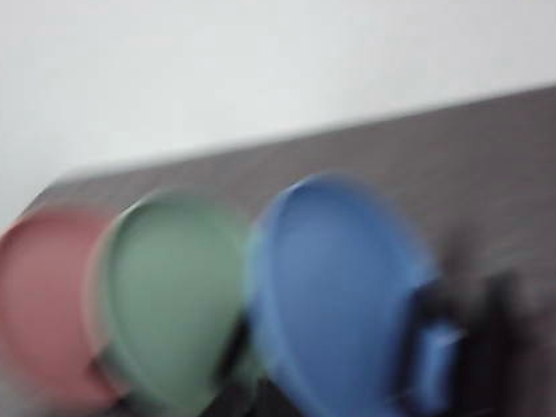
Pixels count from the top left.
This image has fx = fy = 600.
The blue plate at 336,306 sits 12.8 in from the gripper's fingertips.
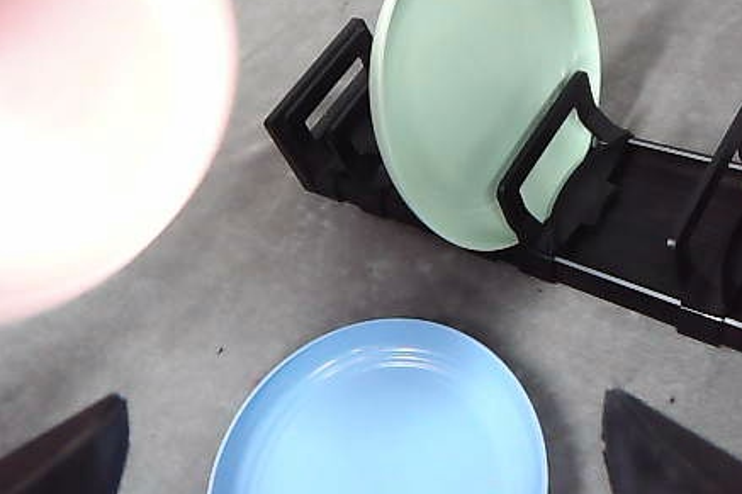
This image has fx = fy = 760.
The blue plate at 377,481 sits 13.1 in from the gripper's fingertips.
